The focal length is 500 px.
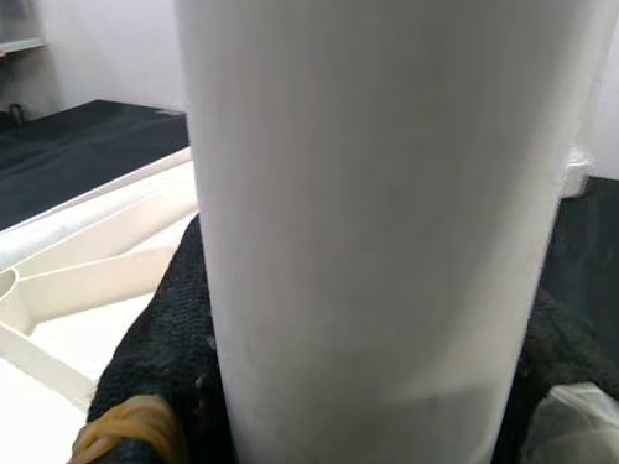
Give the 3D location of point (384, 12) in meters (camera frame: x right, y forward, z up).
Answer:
(0.007, 0.048, 0.022)

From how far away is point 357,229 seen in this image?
2.21 inches

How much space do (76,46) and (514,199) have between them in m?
0.879

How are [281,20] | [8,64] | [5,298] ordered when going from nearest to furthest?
[281,20] → [5,298] → [8,64]

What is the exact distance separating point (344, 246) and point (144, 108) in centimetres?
76.1

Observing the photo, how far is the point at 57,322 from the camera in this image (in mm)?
295

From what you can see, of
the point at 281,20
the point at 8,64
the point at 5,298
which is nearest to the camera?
the point at 281,20

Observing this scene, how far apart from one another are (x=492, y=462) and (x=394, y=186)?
0.037 metres

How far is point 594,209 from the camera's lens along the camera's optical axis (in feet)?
1.536

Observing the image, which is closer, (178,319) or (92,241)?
(178,319)

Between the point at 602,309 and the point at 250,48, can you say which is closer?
the point at 250,48

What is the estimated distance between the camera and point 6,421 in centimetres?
23.2

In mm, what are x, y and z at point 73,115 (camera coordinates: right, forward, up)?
(-348, 710, 172)

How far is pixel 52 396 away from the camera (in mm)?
246

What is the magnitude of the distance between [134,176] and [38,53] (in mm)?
563

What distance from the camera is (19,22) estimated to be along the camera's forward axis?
0.773 metres

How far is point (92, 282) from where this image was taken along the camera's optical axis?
0.308m

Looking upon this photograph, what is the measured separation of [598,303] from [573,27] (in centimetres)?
34.6

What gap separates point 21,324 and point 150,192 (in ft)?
0.468

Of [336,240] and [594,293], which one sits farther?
[594,293]

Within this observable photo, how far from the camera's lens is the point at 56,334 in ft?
0.934

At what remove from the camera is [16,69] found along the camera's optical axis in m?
0.845

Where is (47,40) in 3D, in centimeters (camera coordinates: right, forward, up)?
(-43.9, 79.7, 32.2)
